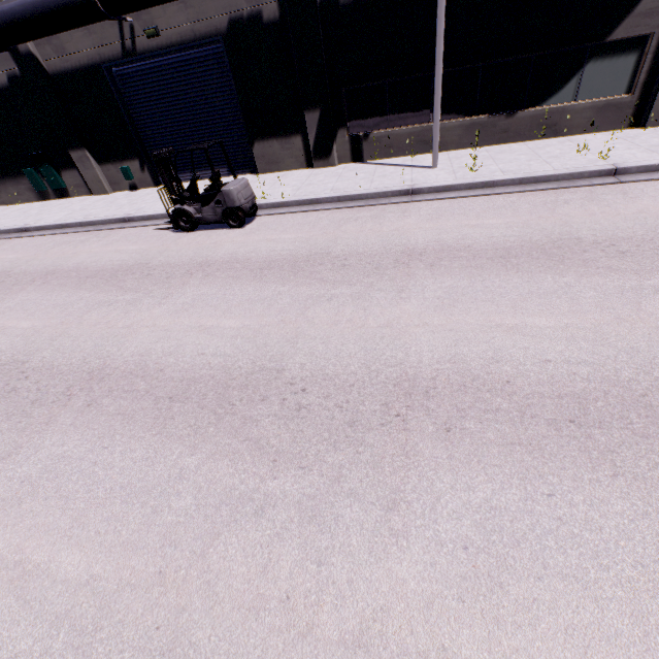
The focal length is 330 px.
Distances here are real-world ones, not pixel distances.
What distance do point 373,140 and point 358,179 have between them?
7.62 ft

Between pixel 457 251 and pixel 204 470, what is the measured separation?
236 inches

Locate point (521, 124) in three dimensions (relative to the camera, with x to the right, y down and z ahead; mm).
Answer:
(6542, -7006, 11277)

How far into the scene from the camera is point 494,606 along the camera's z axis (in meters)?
2.48

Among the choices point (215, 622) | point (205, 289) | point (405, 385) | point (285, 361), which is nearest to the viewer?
point (215, 622)

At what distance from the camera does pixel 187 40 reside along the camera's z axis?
1153cm

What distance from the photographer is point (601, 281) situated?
531cm

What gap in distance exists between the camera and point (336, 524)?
3.09 m

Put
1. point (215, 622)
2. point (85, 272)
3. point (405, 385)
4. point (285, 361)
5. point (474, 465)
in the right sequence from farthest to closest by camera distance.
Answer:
1. point (85, 272)
2. point (285, 361)
3. point (405, 385)
4. point (474, 465)
5. point (215, 622)

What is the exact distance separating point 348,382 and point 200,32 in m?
13.7

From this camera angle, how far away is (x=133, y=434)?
4.31 metres

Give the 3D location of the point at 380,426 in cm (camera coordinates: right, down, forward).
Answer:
(59, 113, 384)

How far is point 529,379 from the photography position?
4043 millimetres

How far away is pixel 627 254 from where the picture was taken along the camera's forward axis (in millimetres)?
5784

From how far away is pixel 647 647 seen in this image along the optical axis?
7.24 feet

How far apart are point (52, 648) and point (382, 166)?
43.4ft

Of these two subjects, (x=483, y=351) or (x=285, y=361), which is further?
(x=285, y=361)

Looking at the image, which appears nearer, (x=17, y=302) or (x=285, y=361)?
(x=285, y=361)

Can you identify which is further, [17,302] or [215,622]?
[17,302]

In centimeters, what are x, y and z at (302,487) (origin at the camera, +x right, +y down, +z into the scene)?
(-28, 163, 342)

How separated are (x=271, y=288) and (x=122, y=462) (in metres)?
3.94

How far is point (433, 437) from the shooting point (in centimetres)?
363

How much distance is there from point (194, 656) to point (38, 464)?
3219 millimetres
